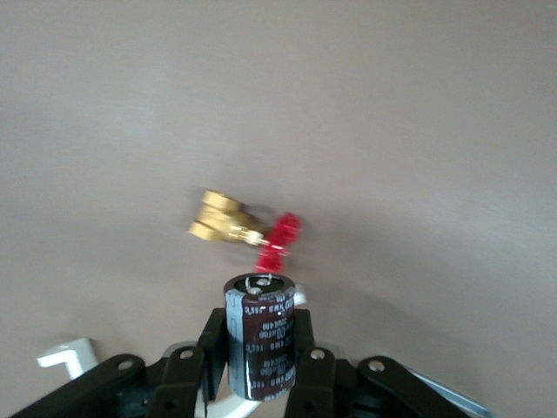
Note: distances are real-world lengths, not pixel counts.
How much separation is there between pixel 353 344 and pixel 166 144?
8.58 inches

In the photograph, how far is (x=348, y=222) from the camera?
26.7 centimetres

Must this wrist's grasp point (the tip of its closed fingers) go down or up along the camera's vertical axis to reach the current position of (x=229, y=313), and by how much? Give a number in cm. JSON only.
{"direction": "up", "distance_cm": 2.1}

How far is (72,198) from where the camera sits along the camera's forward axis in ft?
0.845

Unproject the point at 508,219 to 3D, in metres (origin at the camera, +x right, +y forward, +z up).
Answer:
(0.185, 0.272, -0.006)

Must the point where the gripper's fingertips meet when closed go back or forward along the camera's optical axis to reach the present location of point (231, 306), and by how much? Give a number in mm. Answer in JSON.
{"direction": "back", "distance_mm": 27}

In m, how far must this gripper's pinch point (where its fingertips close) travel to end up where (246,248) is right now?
0.109

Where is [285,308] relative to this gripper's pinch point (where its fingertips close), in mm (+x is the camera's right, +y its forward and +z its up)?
(12, -27, 23)

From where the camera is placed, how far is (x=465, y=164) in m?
0.267

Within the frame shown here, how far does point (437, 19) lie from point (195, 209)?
0.776ft

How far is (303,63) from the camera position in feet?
0.838

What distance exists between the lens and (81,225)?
26.0 centimetres

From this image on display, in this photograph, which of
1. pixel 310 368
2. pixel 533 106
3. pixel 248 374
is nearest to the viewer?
pixel 310 368

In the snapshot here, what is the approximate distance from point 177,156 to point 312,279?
14.2 cm

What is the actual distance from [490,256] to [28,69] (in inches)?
15.22

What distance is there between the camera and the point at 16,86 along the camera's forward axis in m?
0.249

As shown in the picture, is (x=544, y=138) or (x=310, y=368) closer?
(x=310, y=368)

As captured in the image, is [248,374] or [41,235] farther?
[41,235]

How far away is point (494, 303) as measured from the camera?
277 millimetres

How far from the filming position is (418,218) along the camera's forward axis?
0.269 m

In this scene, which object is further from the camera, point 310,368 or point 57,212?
point 57,212

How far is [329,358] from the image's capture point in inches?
4.58

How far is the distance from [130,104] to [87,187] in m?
0.072

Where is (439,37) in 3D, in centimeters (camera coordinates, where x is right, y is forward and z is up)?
(12.1, 25.7, 13.5)

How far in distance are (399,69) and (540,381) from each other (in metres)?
0.286

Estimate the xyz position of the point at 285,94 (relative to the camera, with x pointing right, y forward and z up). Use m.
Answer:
(0.003, 0.257, 0.090)

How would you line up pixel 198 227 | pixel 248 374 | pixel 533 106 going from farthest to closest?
pixel 533 106 → pixel 198 227 → pixel 248 374
